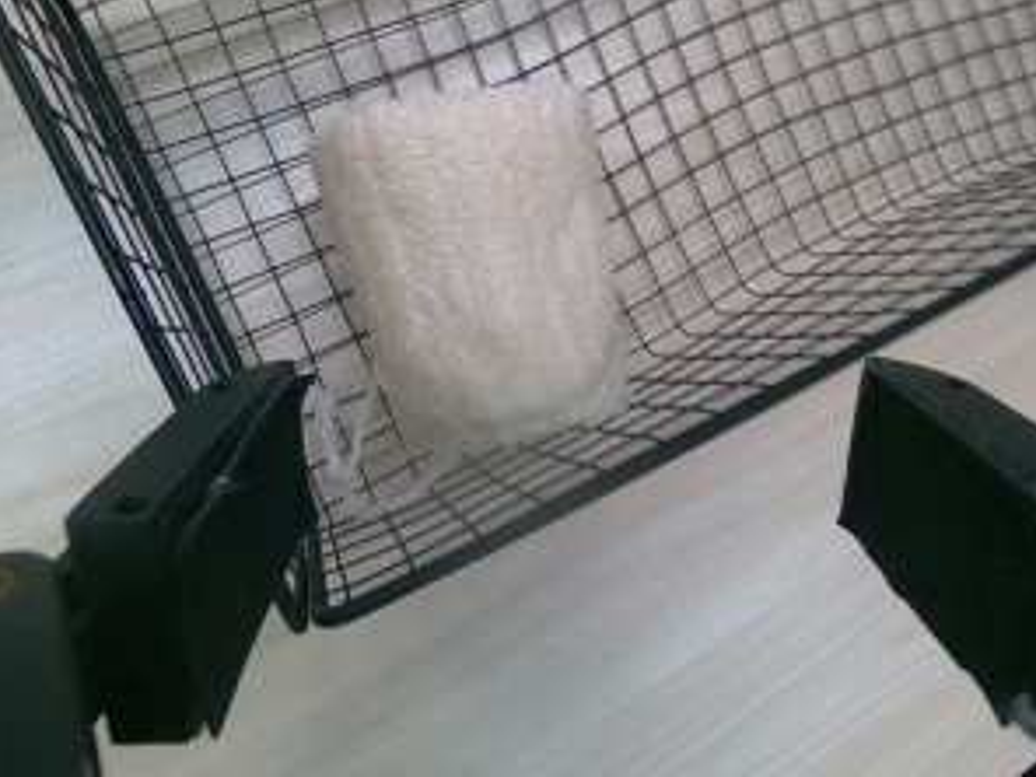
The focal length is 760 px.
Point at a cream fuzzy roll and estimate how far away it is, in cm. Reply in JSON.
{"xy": [456, 173], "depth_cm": 15.0}
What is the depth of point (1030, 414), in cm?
27.4
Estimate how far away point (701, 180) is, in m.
0.239
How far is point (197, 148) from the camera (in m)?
0.198
